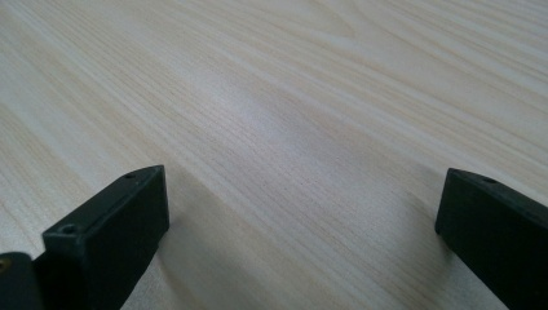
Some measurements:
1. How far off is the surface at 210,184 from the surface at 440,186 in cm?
8.7 centimetres.
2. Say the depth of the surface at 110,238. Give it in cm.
5.5 centimetres.
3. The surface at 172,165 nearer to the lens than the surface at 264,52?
Yes.
